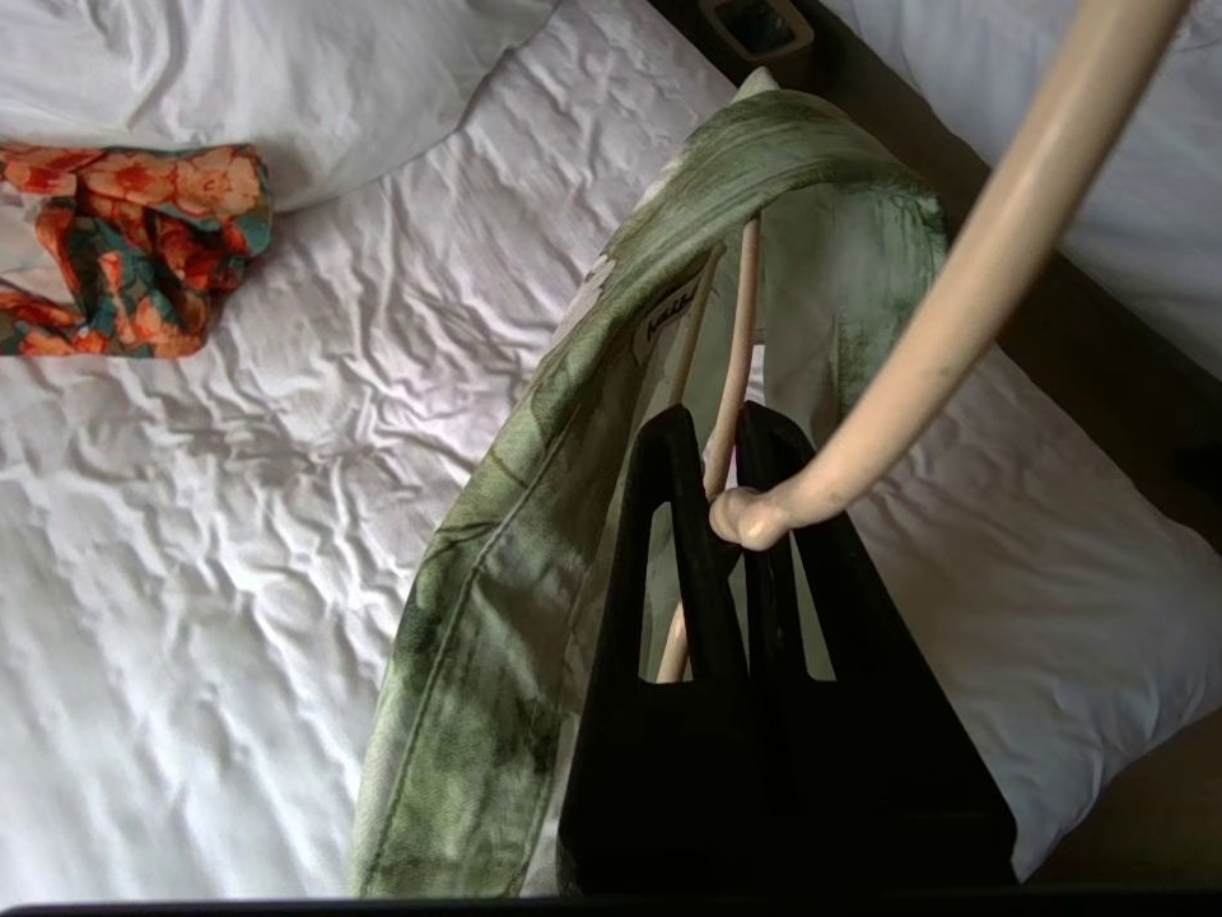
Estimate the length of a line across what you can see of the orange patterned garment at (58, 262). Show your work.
Physical span ≈ 22.3 cm
Edges: (58, 354), (60, 149)
Span in the image = √((60 − 58)² + (354 − 149)²) = 205 px
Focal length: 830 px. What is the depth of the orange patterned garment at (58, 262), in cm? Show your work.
Depth = focal length × physical span ÷ span in the image = 830 × 22.3 ÷ 205 = 90.3 cm
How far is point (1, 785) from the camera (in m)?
0.714
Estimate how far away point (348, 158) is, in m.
1.001
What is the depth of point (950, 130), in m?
1.520
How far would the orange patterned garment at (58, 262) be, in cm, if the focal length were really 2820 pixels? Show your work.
Depth = focal length × physical span ÷ span in the image = 2820 × 22.3 ÷ 205 = 306.8 cm
